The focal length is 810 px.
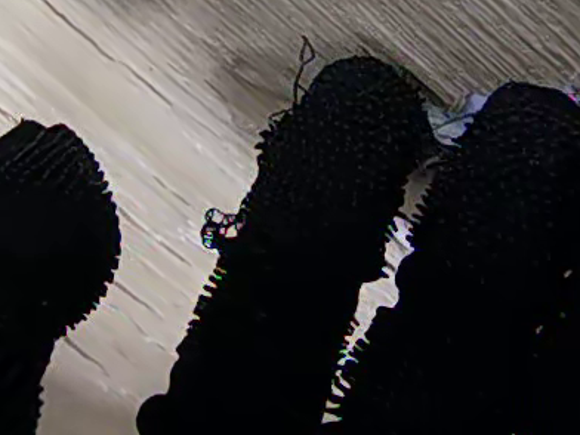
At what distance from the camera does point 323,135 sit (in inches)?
3.69

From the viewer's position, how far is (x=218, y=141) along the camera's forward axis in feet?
0.432

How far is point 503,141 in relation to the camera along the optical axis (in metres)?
0.087

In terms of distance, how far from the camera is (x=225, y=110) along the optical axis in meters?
0.124

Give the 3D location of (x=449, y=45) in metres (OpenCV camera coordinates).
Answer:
(0.018, -0.020, 0.092)

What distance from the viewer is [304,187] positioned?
9.4 cm

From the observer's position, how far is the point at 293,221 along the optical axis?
0.094 metres

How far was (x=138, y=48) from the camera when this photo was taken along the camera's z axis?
124 millimetres

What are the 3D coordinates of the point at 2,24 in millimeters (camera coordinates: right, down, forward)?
(-50, -34, 139)

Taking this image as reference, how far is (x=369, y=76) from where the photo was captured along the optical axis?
0.095m

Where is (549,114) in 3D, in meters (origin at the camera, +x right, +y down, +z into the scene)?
(0.028, -0.011, 0.086)

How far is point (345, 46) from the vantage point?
10.1 centimetres
